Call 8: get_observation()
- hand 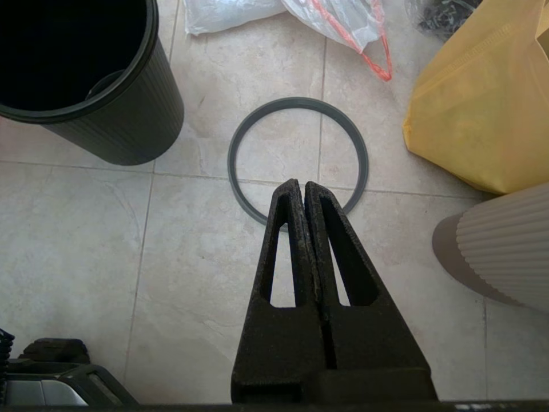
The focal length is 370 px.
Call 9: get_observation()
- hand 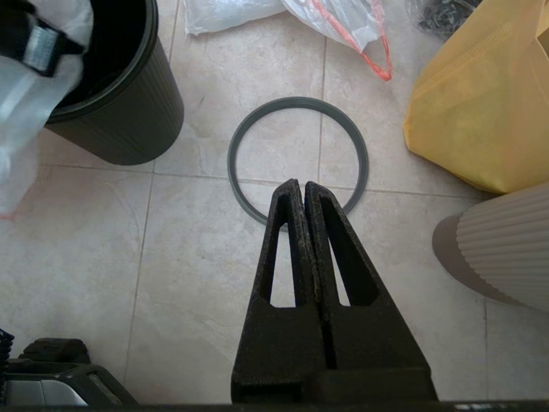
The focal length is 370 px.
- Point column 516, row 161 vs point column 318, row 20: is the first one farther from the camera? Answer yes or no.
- no
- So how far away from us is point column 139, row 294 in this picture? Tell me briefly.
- Estimated at 636 mm.
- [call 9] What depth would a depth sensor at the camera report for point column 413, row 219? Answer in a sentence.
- The camera is 662 mm from point column 413, row 219.
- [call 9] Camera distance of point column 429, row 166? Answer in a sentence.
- It's roughly 677 mm from the lens.
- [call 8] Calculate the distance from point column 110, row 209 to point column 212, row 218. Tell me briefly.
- Just about 188 mm.
